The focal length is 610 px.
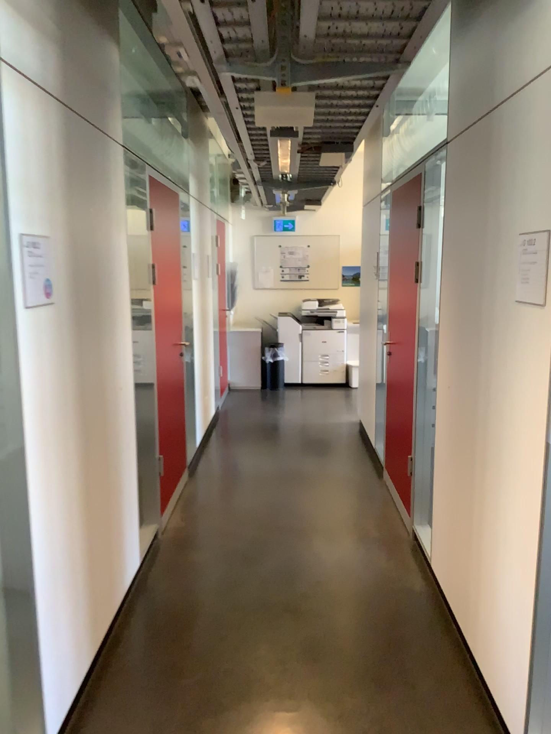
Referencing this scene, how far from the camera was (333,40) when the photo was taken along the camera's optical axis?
79.0 inches

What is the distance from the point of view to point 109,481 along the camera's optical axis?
260cm

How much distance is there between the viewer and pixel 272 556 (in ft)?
11.1

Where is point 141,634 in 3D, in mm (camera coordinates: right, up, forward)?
(-585, -1204, 2688)

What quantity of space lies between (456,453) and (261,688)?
4.07 ft

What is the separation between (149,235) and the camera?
135 inches

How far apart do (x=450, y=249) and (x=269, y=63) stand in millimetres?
1121

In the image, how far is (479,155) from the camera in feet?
7.61

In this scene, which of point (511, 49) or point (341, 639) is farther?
point (341, 639)

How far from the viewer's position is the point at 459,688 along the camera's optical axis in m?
2.34

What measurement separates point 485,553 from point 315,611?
0.95m

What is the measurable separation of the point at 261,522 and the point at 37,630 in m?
2.08

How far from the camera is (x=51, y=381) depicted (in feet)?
6.49

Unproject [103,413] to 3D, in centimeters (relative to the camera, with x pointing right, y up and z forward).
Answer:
(-72, -23, 258)

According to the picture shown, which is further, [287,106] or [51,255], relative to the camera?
[287,106]

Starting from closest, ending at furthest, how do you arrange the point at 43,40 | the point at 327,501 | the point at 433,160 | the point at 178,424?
the point at 43,40 → the point at 433,160 → the point at 178,424 → the point at 327,501

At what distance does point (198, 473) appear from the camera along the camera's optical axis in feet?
15.7

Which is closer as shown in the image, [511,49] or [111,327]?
[511,49]

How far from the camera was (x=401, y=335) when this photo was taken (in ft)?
12.0

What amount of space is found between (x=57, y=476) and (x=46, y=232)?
79 cm

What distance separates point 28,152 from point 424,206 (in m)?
2.13

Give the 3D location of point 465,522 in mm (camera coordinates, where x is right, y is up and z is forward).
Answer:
(787, -673, 2535)

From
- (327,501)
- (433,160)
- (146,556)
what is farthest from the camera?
(327,501)
